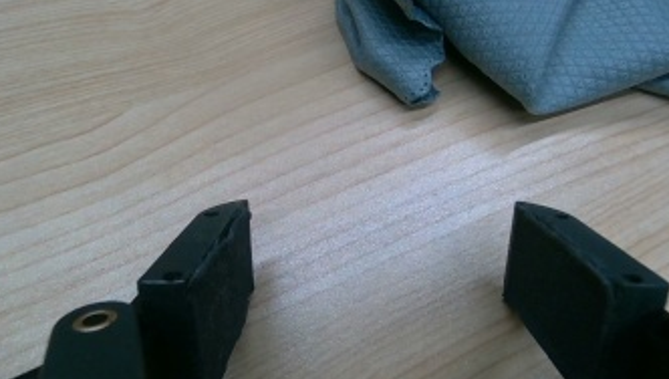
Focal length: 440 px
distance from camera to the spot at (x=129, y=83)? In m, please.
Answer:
0.144m.
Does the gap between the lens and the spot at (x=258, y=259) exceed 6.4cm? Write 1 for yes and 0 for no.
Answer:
1
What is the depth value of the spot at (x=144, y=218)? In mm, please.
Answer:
117mm.
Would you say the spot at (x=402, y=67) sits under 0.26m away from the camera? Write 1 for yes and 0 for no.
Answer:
1
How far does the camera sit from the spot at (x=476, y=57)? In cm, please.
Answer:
13.0cm.
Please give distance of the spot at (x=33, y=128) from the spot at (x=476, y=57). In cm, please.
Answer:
13.5cm.
